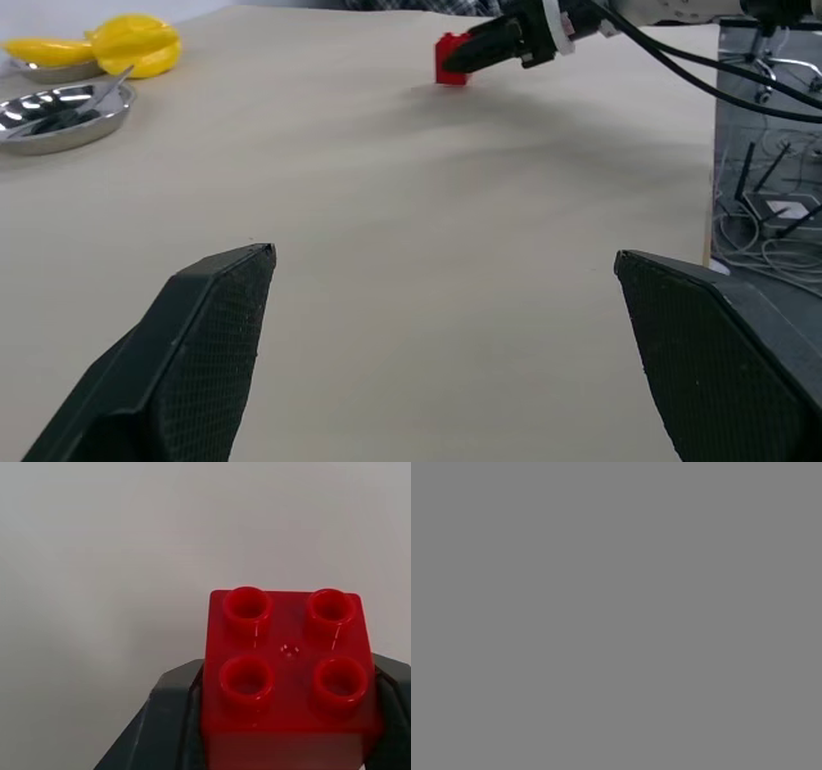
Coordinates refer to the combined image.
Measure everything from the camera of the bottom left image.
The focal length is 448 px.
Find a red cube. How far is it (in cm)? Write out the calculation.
Pixel: (289, 686)
Edges: (203, 692), (376, 692)
Size in pixels = 376 − 203 = 173 px
Physical size ≈ 3.0 cm
Distance = focal length × physical size / size in pixels = 448 × 3.0 / 173 = 7.8 cm
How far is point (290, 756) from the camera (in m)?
0.081
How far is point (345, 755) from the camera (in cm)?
8.1
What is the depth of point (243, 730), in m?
0.074
